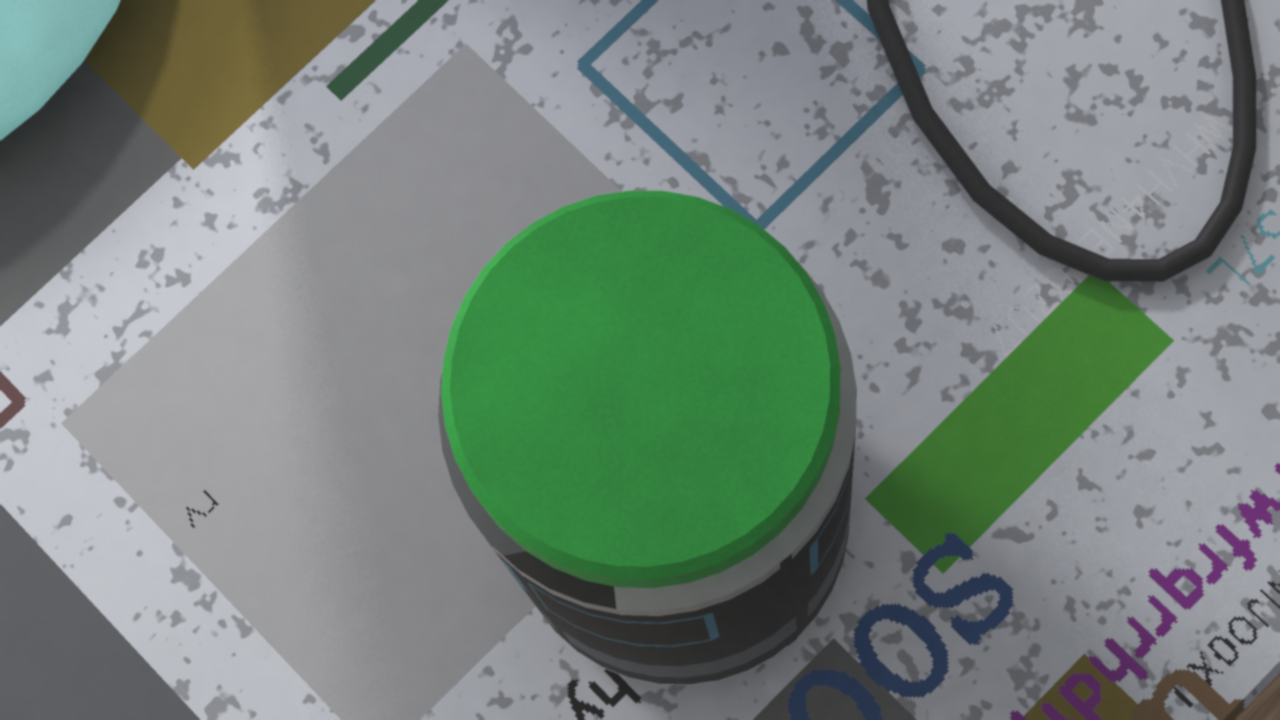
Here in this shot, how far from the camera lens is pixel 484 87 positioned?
638 millimetres

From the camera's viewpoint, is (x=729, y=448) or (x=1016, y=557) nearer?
(x=729, y=448)

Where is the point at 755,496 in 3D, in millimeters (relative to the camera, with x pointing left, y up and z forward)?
(-22, -26, 456)

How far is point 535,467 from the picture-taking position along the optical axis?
46.0cm

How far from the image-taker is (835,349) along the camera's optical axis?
1.521 feet

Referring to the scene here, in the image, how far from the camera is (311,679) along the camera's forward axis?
23.72 inches

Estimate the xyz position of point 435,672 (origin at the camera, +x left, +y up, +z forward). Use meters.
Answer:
(0.050, -0.077, 0.601)

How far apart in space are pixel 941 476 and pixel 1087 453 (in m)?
0.04

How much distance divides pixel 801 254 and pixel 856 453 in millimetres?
54

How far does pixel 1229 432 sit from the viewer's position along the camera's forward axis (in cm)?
60.2

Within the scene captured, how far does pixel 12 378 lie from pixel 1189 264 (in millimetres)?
300

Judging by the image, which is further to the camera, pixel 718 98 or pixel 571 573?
pixel 718 98

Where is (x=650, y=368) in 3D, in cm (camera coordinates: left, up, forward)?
(-0.2, -0.2, 46.4)

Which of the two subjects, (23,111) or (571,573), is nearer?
(571,573)

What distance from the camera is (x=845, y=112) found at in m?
0.63

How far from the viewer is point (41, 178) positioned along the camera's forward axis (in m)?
0.64

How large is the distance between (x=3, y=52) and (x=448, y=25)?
0.12 m

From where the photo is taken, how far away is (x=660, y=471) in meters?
0.46

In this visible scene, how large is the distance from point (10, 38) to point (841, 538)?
0.26 meters

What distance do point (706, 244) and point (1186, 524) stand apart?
187 mm

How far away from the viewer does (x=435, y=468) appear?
613 mm
